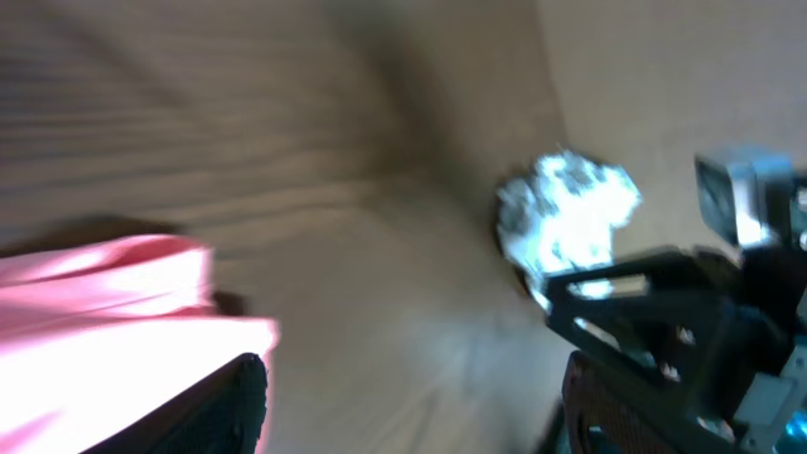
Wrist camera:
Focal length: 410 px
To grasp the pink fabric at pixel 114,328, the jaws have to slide left.
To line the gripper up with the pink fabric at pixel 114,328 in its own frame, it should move 12 centimetres to the left and 4 centimetres down.
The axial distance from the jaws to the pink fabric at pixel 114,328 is 6 centimetres.
